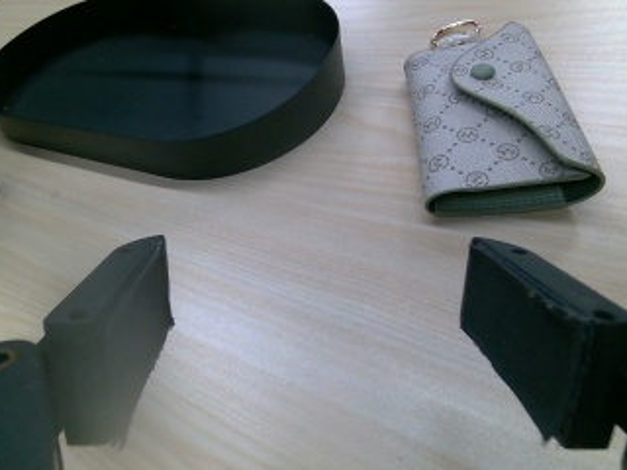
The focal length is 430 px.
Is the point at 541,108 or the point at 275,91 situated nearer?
the point at 541,108

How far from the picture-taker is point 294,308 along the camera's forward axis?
17.7 centimetres

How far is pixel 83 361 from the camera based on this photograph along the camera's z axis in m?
0.062

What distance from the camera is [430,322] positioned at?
16.5cm

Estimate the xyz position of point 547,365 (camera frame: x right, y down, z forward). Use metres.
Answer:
(0.039, 0.022, 0.075)

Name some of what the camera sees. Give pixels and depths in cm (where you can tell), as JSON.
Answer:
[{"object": "grey patterned key pouch", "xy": [500, 118], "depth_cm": 18.9}, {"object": "gold ring", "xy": [455, 32]}]

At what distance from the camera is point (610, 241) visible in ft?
0.566

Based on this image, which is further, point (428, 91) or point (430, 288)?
point (428, 91)

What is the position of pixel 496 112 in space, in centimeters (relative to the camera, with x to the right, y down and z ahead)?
(7.9, -5.3, 19.2)

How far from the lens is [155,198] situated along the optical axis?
231 millimetres

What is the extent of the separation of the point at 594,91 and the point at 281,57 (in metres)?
0.180

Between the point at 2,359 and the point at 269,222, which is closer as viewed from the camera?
the point at 2,359

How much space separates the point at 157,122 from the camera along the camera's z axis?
0.896 feet

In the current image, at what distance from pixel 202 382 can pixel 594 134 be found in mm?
205

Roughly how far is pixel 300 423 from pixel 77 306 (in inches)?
4.18

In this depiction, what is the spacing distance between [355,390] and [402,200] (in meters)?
0.090

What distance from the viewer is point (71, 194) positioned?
247mm

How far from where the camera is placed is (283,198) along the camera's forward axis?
0.704ft
